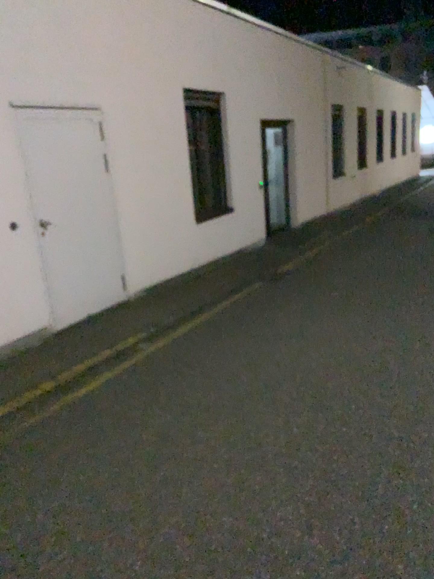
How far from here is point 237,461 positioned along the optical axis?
2514mm

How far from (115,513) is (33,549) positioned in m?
0.36

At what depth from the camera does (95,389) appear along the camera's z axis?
11.6 feet

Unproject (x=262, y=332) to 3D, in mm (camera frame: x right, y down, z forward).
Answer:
(413, 441, 4332)

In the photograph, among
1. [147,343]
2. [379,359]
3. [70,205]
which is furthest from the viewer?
[70,205]

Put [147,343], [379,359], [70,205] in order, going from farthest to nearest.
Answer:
[70,205] → [147,343] → [379,359]

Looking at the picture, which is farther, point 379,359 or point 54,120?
point 54,120

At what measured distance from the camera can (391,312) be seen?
4.48 metres

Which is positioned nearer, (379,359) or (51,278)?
(379,359)

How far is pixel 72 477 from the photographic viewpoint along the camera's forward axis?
2516 millimetres

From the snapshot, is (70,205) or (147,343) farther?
(70,205)

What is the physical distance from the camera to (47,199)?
4.47 meters

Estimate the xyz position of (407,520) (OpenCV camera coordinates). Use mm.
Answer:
(797, 989, 2023)

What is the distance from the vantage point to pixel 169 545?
2002 millimetres

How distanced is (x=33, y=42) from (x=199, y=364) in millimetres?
3139

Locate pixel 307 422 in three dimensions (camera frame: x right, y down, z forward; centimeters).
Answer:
(53, 81, 281)

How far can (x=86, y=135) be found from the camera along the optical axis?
16.0ft

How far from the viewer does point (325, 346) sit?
388cm

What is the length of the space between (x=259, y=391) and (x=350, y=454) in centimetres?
88

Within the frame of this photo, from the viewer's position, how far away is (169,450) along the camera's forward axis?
267 centimetres

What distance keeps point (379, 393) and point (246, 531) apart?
1416mm

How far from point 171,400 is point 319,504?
1.35 metres

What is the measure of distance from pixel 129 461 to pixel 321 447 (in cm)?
103
